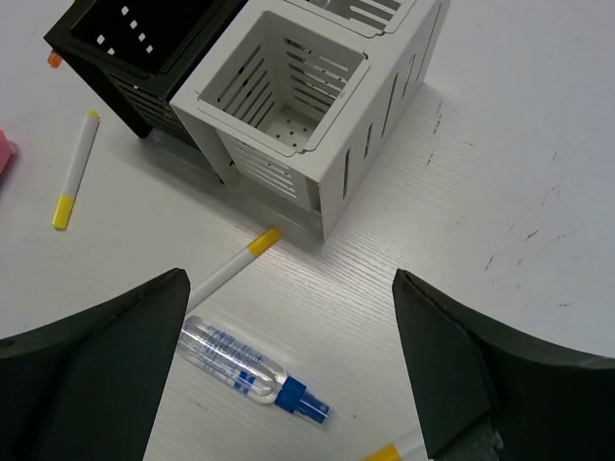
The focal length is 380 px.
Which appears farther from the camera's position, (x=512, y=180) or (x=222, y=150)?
(x=512, y=180)

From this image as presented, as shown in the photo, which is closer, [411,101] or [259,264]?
[259,264]

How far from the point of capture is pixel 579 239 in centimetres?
31.5

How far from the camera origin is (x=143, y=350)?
4.30 inches

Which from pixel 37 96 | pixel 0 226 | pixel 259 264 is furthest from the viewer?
pixel 37 96

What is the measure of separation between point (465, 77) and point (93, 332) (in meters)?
0.388

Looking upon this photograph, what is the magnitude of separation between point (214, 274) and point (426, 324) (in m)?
0.245

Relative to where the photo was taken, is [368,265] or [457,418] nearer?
[457,418]

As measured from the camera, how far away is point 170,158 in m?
0.369

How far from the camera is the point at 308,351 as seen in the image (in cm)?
30.7

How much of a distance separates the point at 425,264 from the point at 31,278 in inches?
13.92

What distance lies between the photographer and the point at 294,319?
315 mm

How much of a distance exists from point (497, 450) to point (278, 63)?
0.279m

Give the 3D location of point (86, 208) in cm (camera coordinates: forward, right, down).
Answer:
(36.1, -21.1, -2.1)

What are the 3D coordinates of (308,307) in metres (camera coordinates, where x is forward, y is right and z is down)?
(0.317, 0.001, 0.064)

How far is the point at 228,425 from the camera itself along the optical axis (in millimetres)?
296

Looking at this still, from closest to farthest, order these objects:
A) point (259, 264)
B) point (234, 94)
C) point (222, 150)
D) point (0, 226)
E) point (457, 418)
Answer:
point (457, 418)
point (234, 94)
point (222, 150)
point (259, 264)
point (0, 226)

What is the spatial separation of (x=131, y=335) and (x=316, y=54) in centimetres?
21.9

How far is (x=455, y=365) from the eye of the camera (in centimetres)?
9.0

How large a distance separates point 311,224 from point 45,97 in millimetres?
320

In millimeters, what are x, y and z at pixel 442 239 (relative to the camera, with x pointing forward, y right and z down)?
(325, 115, 8)

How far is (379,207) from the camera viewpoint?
33.8 centimetres

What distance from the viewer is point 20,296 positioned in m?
0.341
